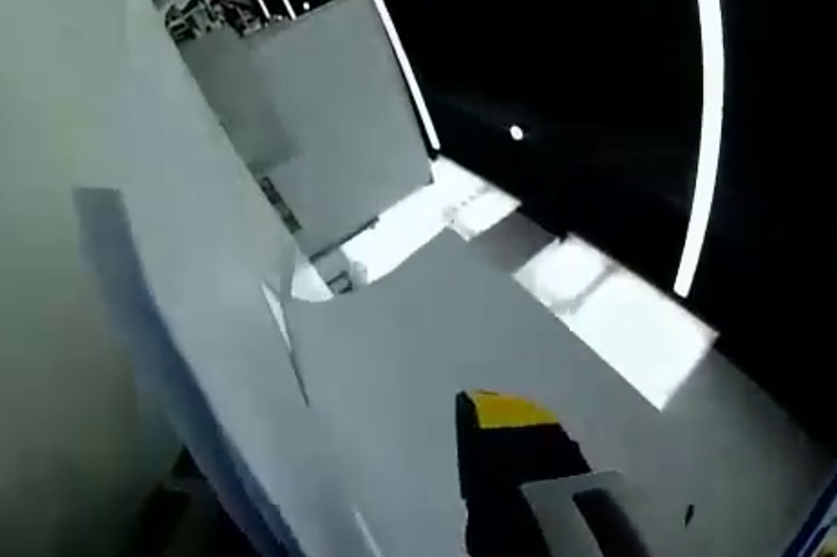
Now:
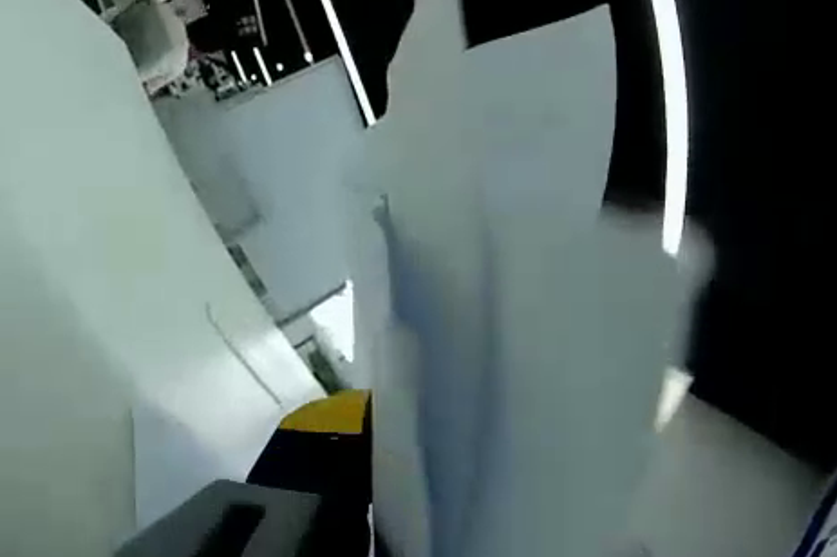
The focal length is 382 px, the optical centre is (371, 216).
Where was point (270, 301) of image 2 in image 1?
[302, 236]
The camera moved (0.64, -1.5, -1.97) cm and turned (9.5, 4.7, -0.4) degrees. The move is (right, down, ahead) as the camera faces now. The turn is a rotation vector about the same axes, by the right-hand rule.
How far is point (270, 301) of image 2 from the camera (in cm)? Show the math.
Same point in image 1: (302, 236)
Lens distortion: small
With the camera's turn undone = (302, 236) rotated by (-9.5, -4.7, 0.4) degrees = (267, 301)
Parallax in x = 267 - 270 = -3 px, too small to triangulate
Estimated depth ≈ 127.5 cm
